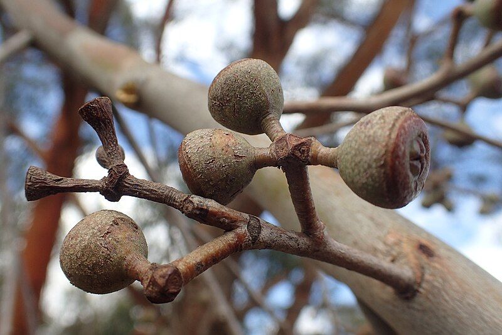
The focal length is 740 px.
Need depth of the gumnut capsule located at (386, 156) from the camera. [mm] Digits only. 86
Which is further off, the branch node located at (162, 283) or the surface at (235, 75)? surface at (235, 75)
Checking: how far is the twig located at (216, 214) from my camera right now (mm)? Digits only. 94
